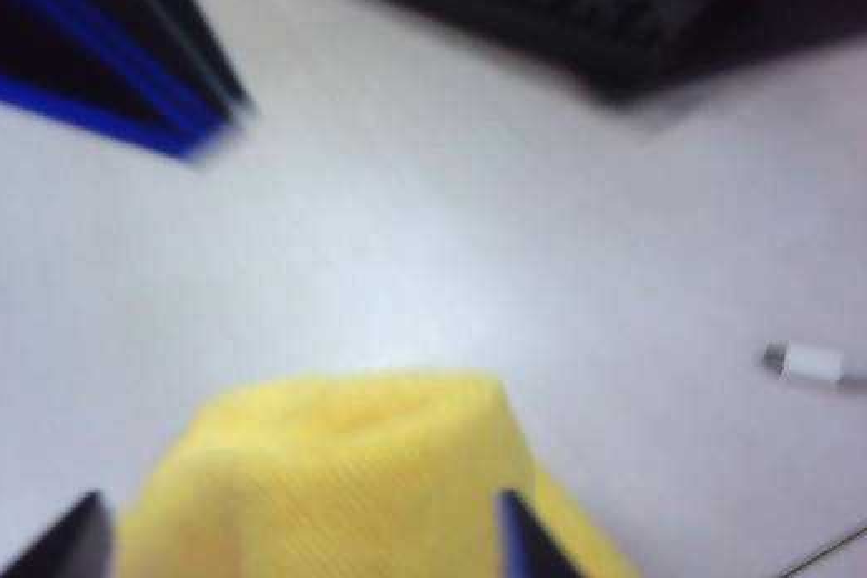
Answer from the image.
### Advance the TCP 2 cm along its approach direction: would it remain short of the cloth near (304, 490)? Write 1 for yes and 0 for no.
1

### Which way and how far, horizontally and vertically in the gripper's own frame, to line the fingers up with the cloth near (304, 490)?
left by 0.7 cm, then down by 5.9 cm

